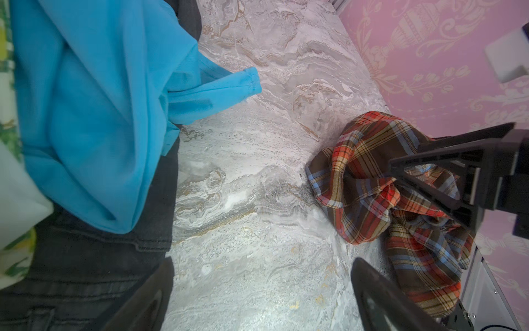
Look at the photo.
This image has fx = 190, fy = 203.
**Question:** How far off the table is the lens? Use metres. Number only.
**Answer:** 0.239

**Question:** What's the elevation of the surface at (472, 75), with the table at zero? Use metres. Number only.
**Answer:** 0.147

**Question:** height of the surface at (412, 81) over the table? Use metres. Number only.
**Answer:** 0.051

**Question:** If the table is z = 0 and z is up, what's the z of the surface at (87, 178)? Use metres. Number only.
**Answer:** 0.096

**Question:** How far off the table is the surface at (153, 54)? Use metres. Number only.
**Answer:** 0.122

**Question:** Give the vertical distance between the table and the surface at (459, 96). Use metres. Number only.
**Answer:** 0.114

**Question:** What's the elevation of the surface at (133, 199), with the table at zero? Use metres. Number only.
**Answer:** 0.113

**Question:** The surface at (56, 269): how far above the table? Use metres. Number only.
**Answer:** 0.055

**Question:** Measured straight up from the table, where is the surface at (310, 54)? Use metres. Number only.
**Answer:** 0.000

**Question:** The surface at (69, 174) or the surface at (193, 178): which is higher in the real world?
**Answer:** surface at (69, 174)

